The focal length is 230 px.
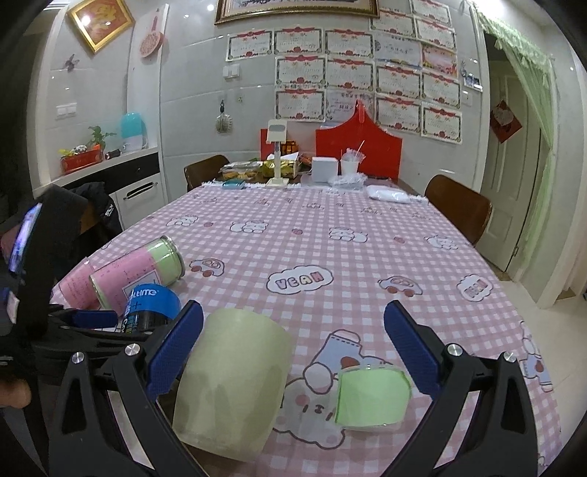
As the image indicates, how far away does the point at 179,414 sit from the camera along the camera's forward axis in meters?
0.095

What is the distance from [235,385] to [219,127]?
138.5 cm

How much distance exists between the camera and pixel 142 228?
0.463 meters

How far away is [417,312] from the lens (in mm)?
255

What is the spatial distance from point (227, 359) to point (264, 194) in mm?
598

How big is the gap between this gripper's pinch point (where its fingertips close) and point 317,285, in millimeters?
188

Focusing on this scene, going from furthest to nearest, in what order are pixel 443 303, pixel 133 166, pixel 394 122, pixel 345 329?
pixel 133 166, pixel 394 122, pixel 443 303, pixel 345 329

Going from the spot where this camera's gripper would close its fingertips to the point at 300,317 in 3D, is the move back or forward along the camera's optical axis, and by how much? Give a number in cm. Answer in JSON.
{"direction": "forward", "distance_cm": 12.9}

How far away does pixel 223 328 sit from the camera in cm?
14.9

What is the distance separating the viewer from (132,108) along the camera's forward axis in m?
1.149

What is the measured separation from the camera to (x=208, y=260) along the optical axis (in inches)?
14.17

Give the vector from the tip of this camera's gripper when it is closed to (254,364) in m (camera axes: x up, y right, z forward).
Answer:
(-0.045, -0.026, 0.002)

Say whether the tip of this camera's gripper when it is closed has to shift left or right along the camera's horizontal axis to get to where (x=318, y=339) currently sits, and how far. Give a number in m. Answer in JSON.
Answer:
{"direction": "right", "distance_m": 0.027}

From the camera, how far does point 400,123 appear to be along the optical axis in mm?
1019

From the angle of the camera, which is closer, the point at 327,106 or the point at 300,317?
the point at 300,317

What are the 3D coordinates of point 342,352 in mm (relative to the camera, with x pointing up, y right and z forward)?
(-117, 52, 212)

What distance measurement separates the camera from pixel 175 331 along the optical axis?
0.271ft

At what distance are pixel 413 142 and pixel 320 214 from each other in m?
0.923

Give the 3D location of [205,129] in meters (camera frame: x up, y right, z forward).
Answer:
(0.679, -0.536, 1.212)

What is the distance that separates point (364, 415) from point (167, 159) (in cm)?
168.0

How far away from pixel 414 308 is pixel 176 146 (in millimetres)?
1565

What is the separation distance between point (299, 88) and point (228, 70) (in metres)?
0.451

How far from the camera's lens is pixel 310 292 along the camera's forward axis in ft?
0.978

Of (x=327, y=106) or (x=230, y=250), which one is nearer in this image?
(x=230, y=250)

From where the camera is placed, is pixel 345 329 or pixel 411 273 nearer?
pixel 345 329

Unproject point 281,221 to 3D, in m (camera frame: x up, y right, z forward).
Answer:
(0.041, -0.024, 0.509)

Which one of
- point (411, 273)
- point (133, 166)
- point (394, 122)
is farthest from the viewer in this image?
point (133, 166)
